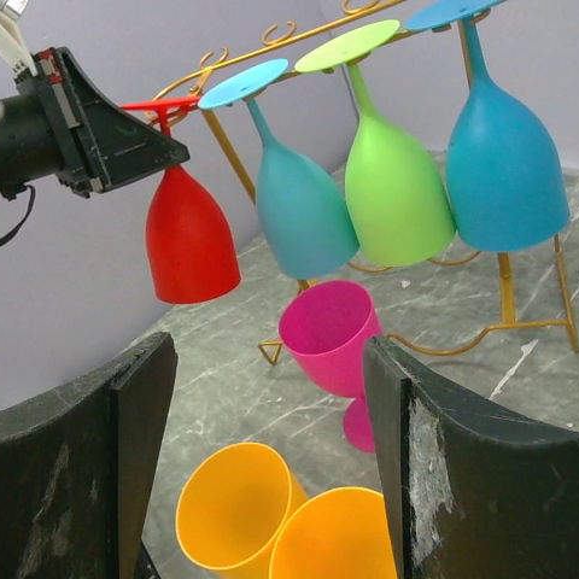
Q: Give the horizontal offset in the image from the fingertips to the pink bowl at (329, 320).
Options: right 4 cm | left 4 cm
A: right 4 cm
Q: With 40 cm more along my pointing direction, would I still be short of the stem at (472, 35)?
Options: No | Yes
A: No
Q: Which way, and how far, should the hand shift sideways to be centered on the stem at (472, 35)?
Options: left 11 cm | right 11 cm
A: right 11 cm
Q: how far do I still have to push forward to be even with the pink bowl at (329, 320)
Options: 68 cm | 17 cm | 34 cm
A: 17 cm
